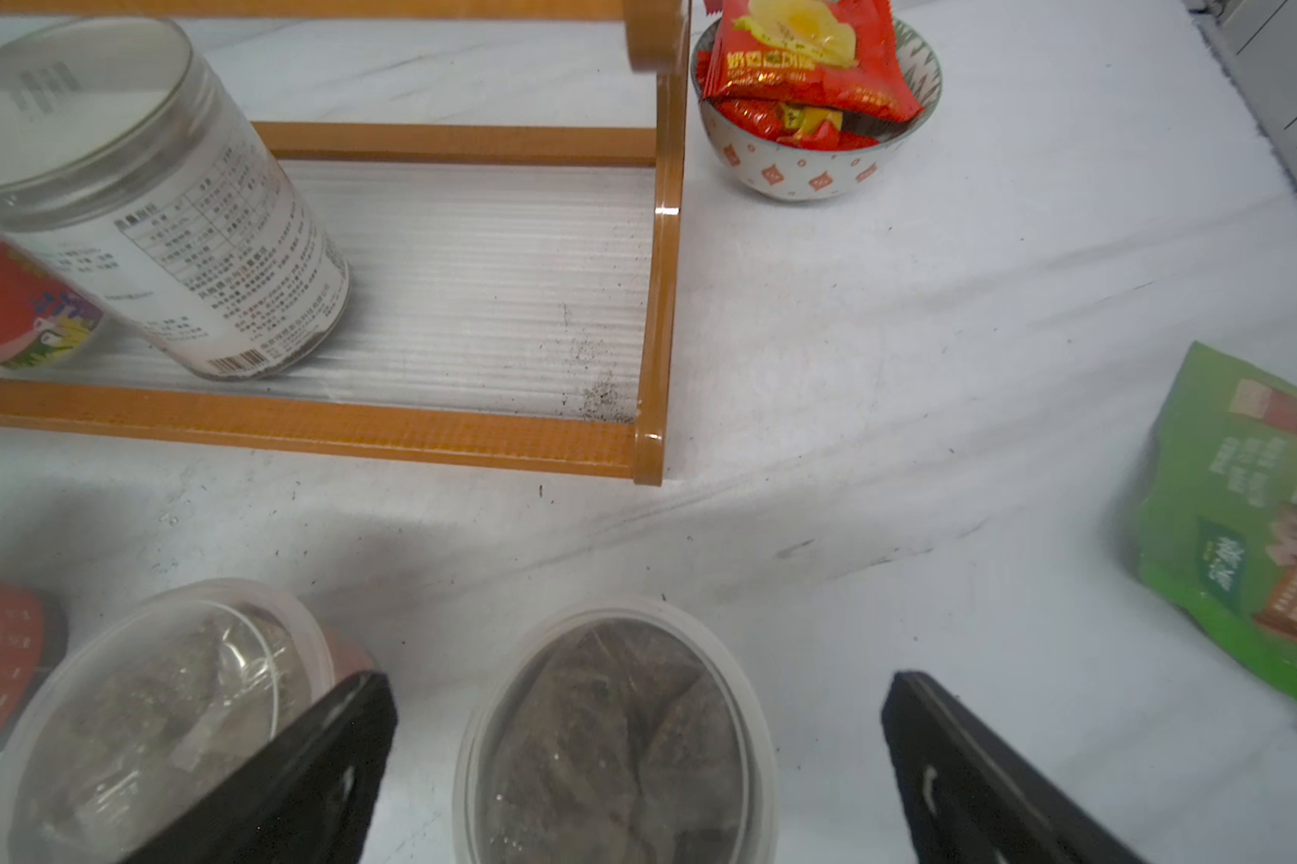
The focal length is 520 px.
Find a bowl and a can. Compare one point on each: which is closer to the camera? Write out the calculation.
Bowl: at (793, 174), depth ≈ 24.6 cm
Can: at (93, 145), depth ≈ 15.5 cm
Depths: 15.5 < 24.6
Answer: can
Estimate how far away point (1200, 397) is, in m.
0.227
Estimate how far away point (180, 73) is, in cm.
16.5
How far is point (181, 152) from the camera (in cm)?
16.6
